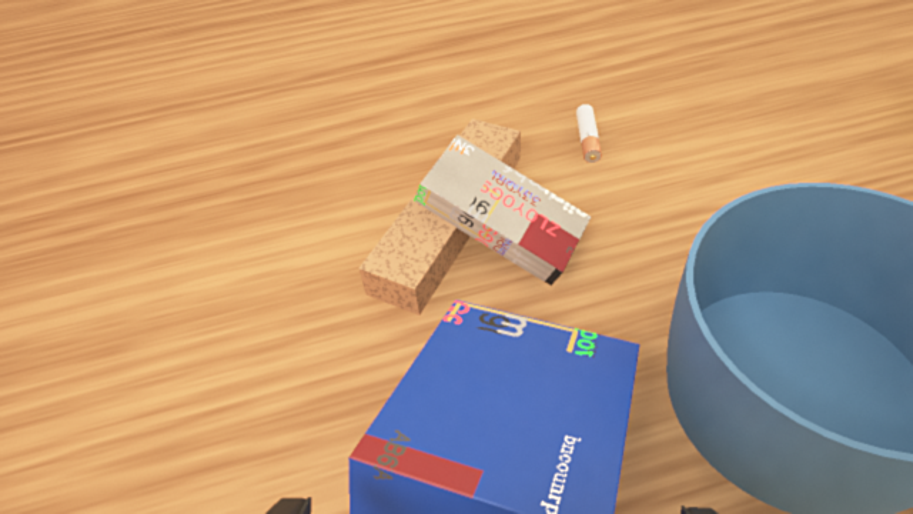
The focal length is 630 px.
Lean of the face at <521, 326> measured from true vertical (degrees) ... 68
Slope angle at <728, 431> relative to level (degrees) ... 87
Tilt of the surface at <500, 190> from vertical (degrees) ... 68
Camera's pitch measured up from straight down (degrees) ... 41
